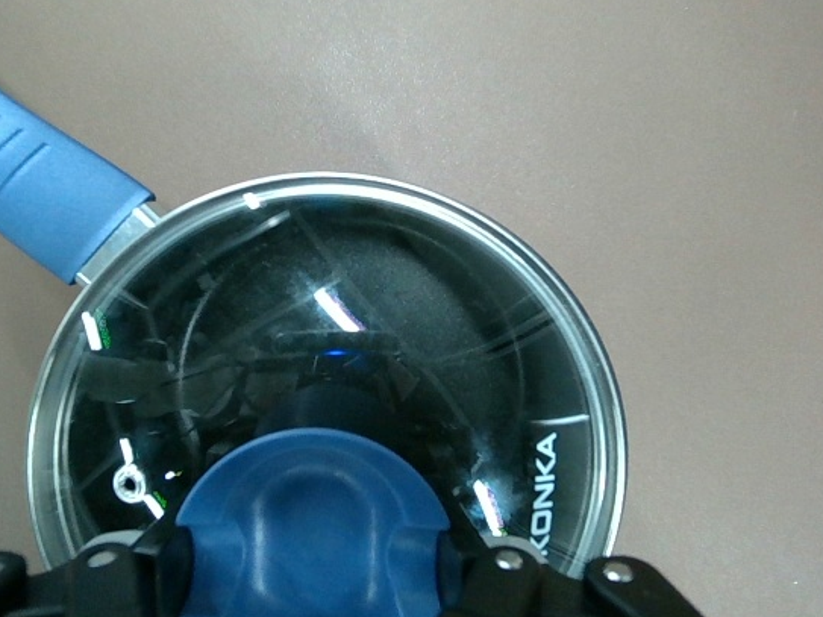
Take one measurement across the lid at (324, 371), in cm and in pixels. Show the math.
True span ≈ 16.3 cm
Edges: (43, 367), (612, 377)
Span in the image = √((612 - 43)² + (377 - 367)²) = 569 px
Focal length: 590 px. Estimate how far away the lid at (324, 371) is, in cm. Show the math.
Distance = focal length × true span / span in the image = 590 × 16.3 / 569 = 16.9 cm
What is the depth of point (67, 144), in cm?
17.4
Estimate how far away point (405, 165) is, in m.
0.247
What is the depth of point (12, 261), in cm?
25.3
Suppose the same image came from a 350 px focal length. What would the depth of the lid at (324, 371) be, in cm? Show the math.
Distance = focal length × true span / span in the image = 350 × 16.3 / 569 = 10.0 cm
